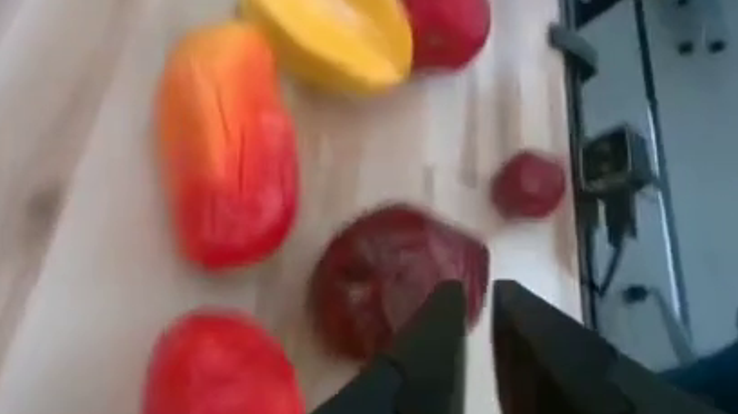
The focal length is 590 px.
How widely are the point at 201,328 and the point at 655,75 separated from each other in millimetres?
2526

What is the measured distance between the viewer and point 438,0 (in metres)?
0.35

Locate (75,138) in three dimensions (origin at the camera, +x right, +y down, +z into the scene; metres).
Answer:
(-0.127, -0.030, 0.268)

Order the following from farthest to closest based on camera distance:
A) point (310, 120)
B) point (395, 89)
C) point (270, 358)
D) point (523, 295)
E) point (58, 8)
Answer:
point (395, 89)
point (310, 120)
point (58, 8)
point (270, 358)
point (523, 295)

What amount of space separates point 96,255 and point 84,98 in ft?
0.24

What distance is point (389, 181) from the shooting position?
0.35 meters

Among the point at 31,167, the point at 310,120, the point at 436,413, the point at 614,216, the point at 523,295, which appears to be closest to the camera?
the point at 436,413

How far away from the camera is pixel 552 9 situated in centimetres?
52.3

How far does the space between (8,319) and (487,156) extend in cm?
28.8

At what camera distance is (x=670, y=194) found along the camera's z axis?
6.748 ft

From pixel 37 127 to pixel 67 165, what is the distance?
2.0 cm

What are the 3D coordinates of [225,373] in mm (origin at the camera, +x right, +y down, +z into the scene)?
(-51, 60, 217)

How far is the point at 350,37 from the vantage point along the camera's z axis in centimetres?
30.9

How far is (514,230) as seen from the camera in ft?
1.29

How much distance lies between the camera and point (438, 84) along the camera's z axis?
405 mm

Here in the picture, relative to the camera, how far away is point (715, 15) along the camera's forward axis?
2.92m

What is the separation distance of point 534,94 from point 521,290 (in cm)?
39.2

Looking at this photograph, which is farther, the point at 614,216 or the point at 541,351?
the point at 614,216

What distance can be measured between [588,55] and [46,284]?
45.5cm

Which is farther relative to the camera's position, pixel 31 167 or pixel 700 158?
pixel 700 158

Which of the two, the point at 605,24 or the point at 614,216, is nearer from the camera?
the point at 614,216

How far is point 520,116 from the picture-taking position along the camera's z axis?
0.44m

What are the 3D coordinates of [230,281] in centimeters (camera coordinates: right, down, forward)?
(-6.3, 3.5, 28.1)
